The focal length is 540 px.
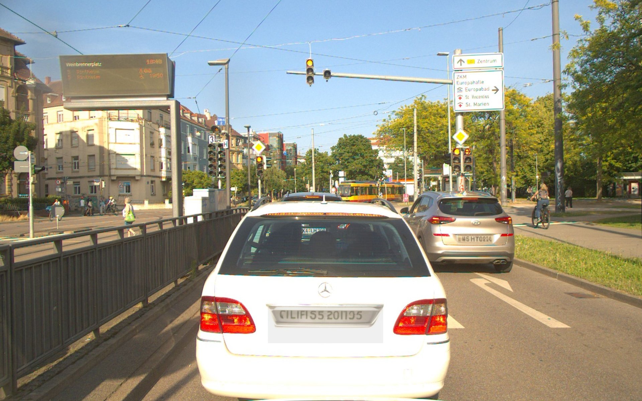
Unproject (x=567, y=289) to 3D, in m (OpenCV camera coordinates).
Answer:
(4.16, 1.51, 9.29)

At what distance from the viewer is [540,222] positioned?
66.6 feet

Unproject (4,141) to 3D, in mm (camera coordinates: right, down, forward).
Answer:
(-23852, -3913, 40082)

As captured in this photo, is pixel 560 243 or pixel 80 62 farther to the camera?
pixel 560 243

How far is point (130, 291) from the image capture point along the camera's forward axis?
5833mm

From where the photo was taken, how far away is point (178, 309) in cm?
680

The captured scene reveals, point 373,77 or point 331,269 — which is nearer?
point 331,269

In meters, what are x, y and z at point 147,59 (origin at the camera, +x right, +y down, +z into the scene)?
(-2.75, -2.03, 8.33)

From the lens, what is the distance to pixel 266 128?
22722 millimetres

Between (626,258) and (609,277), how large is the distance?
207 cm

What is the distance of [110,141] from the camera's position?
72.9 metres

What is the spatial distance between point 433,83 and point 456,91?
2.76ft

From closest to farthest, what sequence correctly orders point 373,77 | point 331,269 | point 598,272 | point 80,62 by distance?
point 331,269 → point 80,62 → point 598,272 → point 373,77

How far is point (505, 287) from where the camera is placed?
30.7ft

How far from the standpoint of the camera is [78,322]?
4502 mm

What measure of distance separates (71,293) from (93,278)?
1.47 feet

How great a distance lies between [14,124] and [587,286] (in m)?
43.7

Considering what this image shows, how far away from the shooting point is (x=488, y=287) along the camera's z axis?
9.33 metres

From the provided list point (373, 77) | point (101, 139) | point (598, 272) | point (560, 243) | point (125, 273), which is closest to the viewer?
point (125, 273)

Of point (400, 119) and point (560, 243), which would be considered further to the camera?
point (400, 119)

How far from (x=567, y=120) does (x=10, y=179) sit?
1878 inches

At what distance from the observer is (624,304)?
7.99 metres

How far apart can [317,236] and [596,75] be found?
25080 mm
